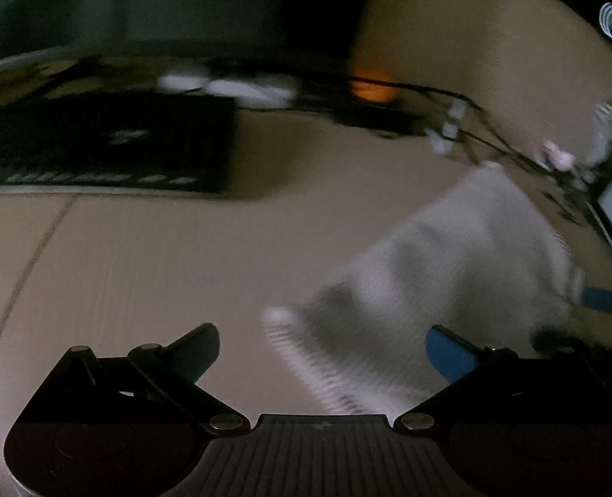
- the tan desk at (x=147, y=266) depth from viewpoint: 9 in
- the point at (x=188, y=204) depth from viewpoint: 10 in
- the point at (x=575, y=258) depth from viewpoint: 13 in
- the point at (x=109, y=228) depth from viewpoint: 9 in
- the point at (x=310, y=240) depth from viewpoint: 10 in
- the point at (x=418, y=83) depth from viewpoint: 16 in
